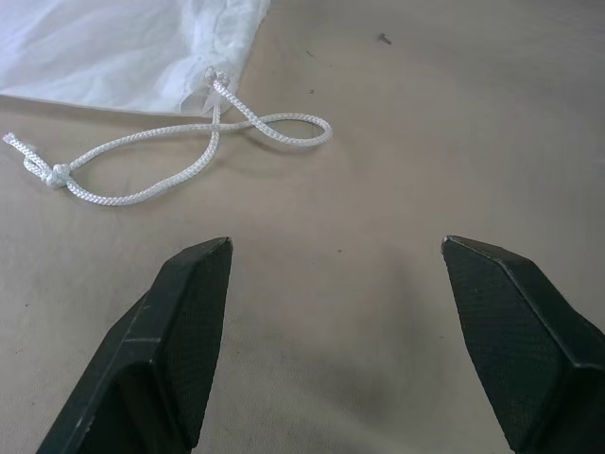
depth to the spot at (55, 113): 5.9 in
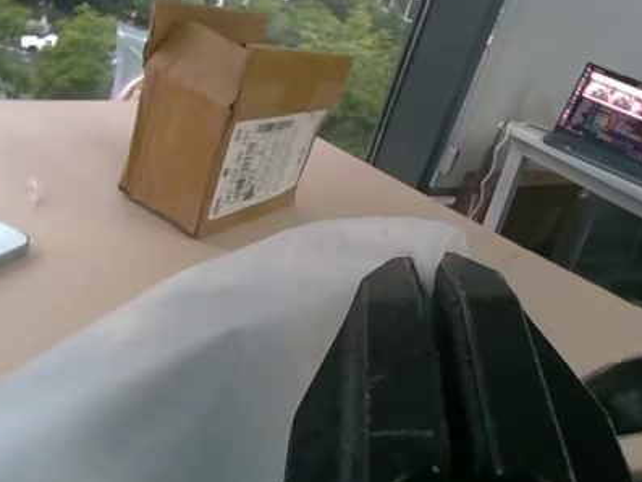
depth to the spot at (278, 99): 17.7 in
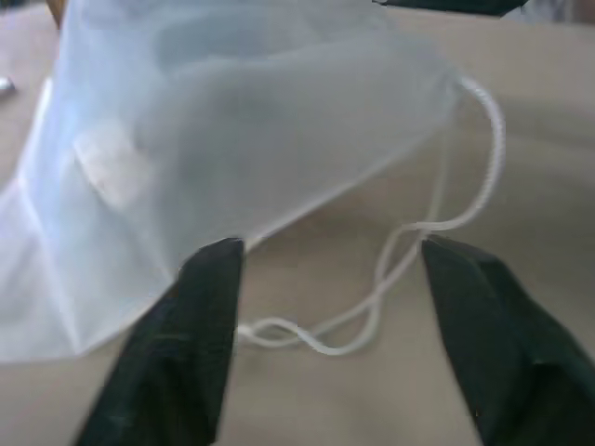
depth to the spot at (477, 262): 3.0 in
